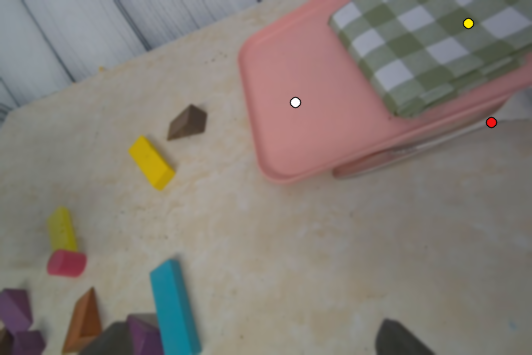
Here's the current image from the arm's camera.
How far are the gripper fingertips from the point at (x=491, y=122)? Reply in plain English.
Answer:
About 23.0 centimetres straight-line.
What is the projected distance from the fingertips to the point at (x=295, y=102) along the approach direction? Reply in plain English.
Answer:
I'd say 23.7 centimetres.
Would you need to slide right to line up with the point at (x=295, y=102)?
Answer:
yes
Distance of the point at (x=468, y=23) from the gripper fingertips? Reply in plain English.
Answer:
The fingertips are 28.7 centimetres from the point at (x=468, y=23).
